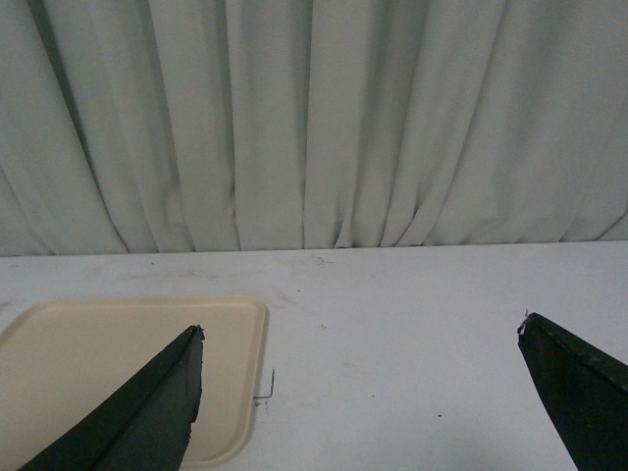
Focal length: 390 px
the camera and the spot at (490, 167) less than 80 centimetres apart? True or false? True
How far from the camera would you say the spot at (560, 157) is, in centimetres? 52.7 centimetres
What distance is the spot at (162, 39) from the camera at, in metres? 0.418 metres
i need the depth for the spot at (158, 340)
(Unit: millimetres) 461 millimetres
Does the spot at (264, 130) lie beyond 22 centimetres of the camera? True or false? True
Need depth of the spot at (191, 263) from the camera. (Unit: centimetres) 59.7 centimetres
